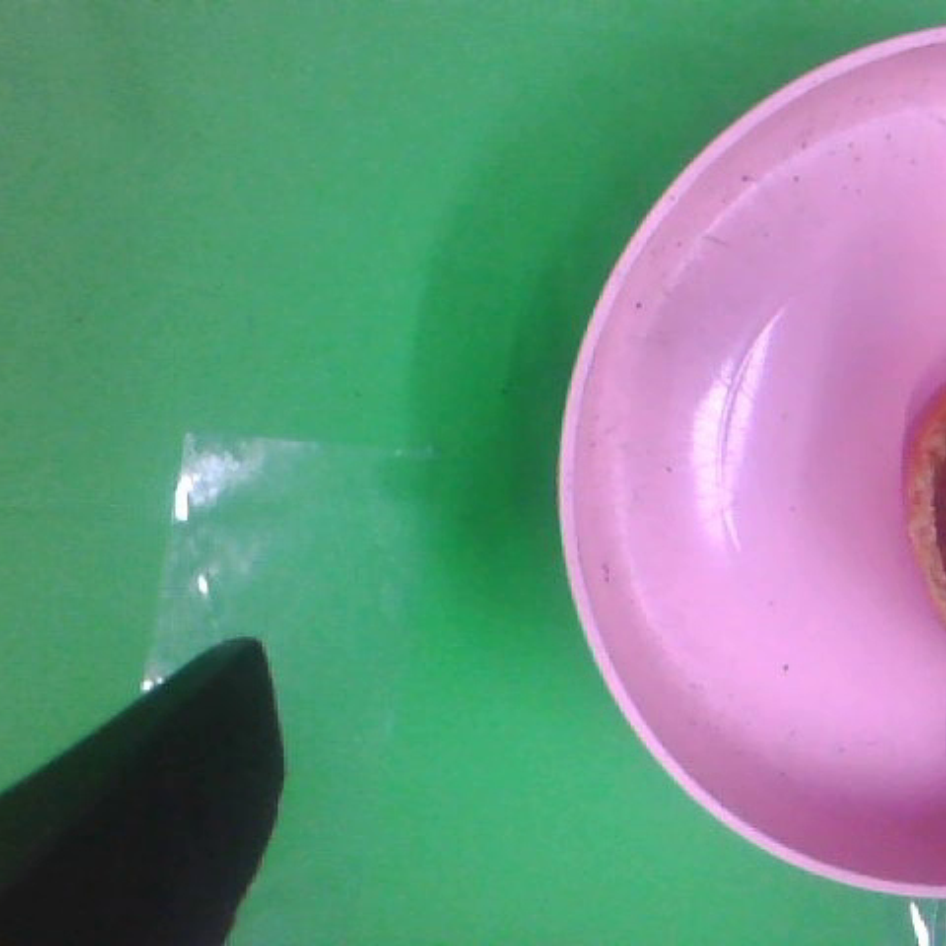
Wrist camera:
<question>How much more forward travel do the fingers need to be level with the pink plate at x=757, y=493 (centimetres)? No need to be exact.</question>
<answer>12 cm</answer>
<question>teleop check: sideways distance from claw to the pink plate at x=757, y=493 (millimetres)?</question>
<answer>right: 42 mm</answer>
